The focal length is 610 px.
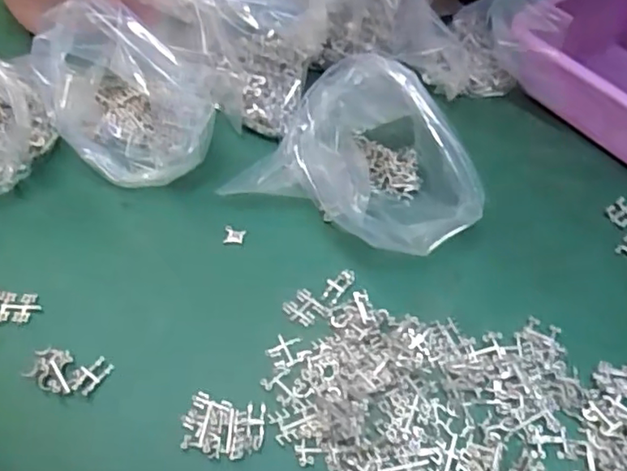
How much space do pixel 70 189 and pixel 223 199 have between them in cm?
14.0

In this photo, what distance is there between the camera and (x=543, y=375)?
1.405ft

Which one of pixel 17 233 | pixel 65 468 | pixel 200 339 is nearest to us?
pixel 65 468

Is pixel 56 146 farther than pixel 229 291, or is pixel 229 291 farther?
pixel 56 146

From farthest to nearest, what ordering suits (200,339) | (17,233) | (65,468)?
(17,233)
(200,339)
(65,468)

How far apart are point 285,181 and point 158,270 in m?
0.13

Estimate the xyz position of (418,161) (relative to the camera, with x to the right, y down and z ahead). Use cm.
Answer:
(9.4, -6.6, 54.3)

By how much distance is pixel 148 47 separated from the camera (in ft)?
1.67

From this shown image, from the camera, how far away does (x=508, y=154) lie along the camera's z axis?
57.9 cm

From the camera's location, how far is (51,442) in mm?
395

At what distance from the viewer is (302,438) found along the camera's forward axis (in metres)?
0.40

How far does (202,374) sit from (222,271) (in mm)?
95

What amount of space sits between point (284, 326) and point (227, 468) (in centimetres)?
11.2

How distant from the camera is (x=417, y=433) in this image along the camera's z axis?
39.7 cm

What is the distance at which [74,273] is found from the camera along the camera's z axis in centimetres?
49.8

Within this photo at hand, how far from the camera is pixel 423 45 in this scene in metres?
0.66

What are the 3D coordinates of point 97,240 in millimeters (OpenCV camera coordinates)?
(-184, 4, 522)

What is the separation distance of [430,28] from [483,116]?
121 mm

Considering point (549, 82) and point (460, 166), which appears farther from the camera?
point (549, 82)

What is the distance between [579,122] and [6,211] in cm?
52.7

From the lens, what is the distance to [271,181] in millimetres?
534

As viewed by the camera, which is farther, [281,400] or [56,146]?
[56,146]

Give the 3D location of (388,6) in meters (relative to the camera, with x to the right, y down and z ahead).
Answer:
(0.074, -0.225, 0.598)
